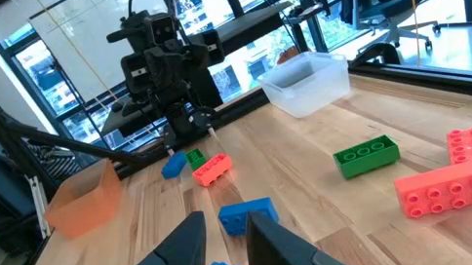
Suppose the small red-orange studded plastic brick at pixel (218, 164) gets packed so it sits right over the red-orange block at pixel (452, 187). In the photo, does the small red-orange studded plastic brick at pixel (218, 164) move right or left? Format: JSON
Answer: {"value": "right"}
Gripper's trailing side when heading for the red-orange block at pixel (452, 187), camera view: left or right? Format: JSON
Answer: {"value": "left"}
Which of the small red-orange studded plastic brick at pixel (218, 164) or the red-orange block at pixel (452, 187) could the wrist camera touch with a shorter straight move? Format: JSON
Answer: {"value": "the red-orange block"}
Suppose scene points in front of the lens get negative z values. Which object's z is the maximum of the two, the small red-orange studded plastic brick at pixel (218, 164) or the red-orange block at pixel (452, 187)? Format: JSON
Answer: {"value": "the red-orange block"}
